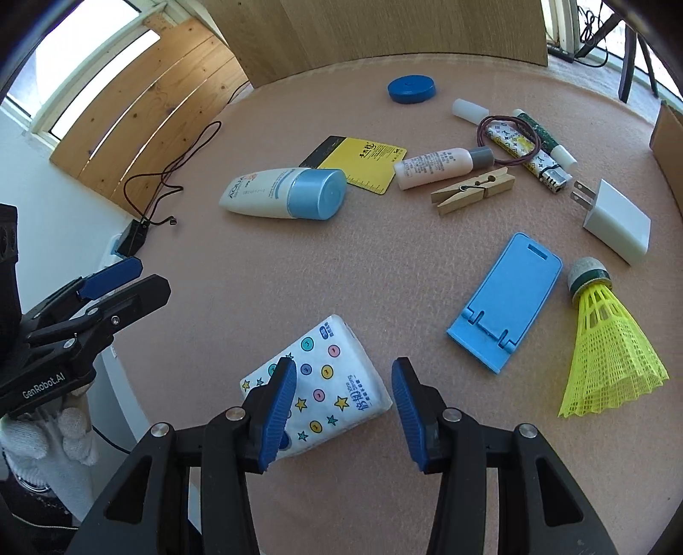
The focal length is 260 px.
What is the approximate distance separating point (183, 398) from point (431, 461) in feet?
0.739

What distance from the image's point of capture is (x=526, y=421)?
0.098m

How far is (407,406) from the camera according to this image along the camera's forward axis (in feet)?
0.285

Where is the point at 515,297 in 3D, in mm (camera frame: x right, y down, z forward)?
(89, 1, 115)

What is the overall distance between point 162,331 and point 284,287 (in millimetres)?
176

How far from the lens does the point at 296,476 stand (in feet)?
0.448

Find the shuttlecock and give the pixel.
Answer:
(611, 363)

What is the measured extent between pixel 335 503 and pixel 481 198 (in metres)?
0.206

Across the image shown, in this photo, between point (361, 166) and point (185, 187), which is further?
point (185, 187)

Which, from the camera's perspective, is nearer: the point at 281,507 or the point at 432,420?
the point at 432,420

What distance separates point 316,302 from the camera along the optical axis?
169mm

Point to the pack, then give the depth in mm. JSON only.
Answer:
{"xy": [329, 384], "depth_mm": 115}

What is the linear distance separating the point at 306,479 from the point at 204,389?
0.373 ft

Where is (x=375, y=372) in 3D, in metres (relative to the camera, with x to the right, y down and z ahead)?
(0.015, 0.035, 0.118)

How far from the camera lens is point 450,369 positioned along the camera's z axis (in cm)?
12.4

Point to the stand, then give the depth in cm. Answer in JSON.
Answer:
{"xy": [508, 299], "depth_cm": 11.6}

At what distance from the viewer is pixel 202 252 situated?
24.8 centimetres

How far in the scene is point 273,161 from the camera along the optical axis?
0.248 meters

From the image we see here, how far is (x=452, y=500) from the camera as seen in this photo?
0.142ft

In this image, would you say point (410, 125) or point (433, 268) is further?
point (410, 125)
